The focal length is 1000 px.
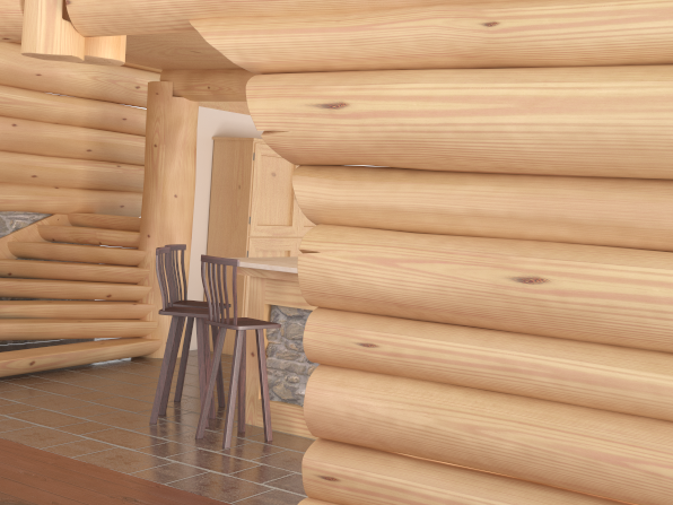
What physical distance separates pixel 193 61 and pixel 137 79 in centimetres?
222

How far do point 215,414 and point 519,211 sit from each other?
3879 mm

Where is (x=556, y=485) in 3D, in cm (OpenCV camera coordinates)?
(102, 108, 468)

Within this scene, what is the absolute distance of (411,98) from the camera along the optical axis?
4.99m

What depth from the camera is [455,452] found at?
4893 millimetres

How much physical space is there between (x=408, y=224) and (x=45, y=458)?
9.67ft

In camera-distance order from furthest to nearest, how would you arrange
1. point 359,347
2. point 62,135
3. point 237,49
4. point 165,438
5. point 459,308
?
point 62,135 > point 165,438 > point 237,49 > point 359,347 > point 459,308

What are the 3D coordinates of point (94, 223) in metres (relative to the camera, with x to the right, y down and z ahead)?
(-2.69, -0.33, 11.14)

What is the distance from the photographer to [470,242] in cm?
493

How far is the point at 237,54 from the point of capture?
5.75 metres

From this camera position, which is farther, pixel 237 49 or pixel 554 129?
pixel 237 49

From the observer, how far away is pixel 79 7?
6427 millimetres

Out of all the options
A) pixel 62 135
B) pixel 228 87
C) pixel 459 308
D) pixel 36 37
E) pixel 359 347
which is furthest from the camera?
pixel 62 135

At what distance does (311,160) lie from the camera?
5491 mm

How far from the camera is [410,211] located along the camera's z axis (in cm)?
514

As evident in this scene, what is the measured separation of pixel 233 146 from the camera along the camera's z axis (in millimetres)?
11106

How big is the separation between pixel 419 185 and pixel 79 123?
23.2 ft

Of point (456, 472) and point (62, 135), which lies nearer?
point (456, 472)

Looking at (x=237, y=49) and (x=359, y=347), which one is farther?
(x=237, y=49)

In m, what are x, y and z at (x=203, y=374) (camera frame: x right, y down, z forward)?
(-1.00, 0.92, 7.59)

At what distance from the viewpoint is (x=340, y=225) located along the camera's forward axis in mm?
5486

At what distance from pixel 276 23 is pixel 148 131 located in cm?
528

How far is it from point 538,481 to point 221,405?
4078mm
